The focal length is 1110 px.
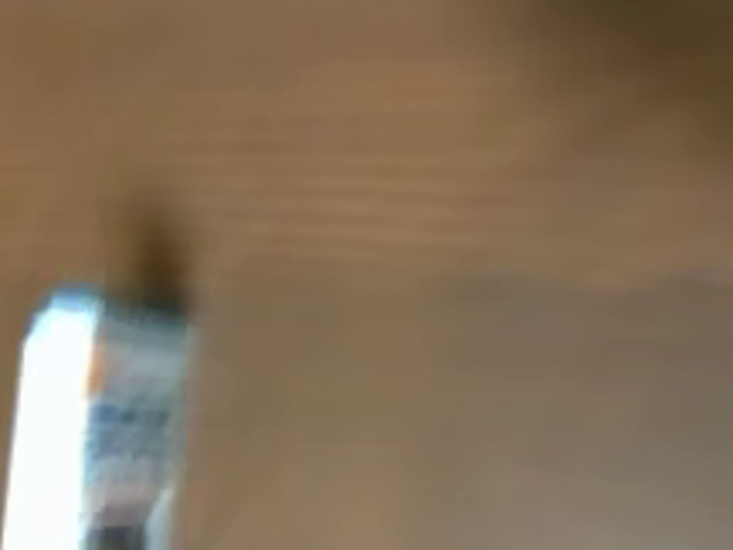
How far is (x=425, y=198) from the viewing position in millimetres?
412

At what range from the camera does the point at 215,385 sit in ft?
1.406

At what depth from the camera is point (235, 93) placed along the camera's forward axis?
17.55 inches

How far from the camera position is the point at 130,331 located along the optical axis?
40.2 cm

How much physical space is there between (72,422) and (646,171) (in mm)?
214

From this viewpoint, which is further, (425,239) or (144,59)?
(144,59)

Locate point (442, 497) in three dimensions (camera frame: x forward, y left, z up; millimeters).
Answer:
(393, -26, -78)

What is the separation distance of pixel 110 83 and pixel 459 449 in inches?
8.46

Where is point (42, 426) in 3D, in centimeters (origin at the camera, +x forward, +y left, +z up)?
(36.6, 10.9, -5.0)

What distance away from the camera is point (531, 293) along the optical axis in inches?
15.52

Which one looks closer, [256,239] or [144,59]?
[256,239]

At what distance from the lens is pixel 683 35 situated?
1.282 feet

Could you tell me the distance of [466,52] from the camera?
0.416m

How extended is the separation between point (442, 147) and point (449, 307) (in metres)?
0.060

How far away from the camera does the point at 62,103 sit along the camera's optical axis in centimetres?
47.2

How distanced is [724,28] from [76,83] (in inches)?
10.43

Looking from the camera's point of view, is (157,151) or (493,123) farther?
(157,151)

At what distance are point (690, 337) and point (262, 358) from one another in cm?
15.6

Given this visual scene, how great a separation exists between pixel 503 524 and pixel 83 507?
0.472 ft

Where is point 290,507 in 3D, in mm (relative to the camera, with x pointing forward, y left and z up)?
(411, 29, -86)

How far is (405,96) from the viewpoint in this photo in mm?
421
